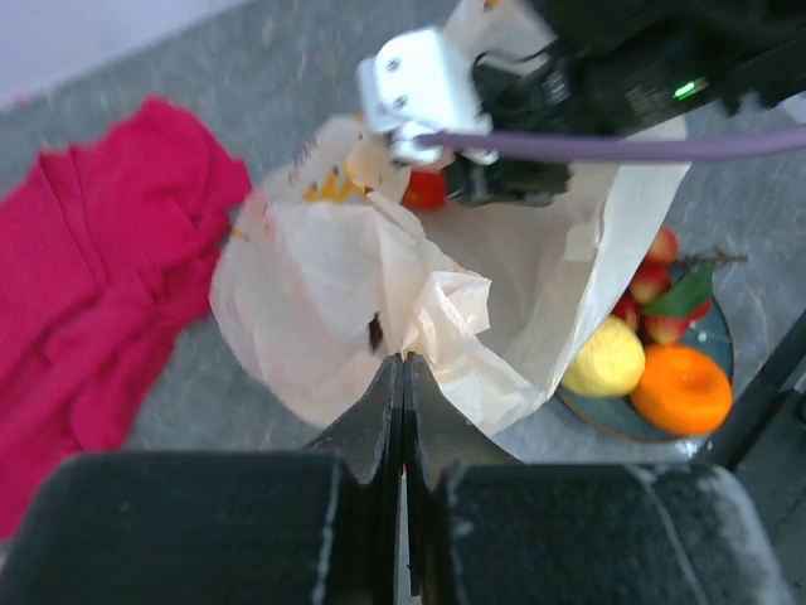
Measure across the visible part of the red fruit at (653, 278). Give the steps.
Actual size ≈ 3.5 cm
Edge pixels: (632, 294), (665, 270)
Apparent size = √((665 − 632)² + (294 − 270)²) = 41 px
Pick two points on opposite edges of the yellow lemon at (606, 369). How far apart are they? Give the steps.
Actual size ≈ 6.6 cm
Edge pixels: (587, 397), (633, 333)
Apparent size = √((633 − 587)² + (397 − 333)²) = 79 px
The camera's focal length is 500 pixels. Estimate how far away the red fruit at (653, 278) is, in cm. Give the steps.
Distance from the camera = focal length × actual size ÷ apparent size = 500 × 3.5 ÷ 41 = 42.7 cm
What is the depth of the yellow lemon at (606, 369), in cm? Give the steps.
Distance from the camera = focal length × actual size ÷ apparent size = 500 × 6.6 ÷ 79 = 41.8 cm
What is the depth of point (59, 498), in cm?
3.2
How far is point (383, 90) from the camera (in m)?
0.23
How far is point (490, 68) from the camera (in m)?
0.26
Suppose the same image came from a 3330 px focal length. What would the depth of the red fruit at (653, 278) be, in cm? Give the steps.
Distance from the camera = focal length × actual size ÷ apparent size = 3330 × 3.5 ÷ 41 = 284.3 cm
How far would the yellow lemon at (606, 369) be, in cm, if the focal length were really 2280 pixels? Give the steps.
Distance from the camera = focal length × actual size ÷ apparent size = 2280 × 6.6 ÷ 79 = 190.5 cm
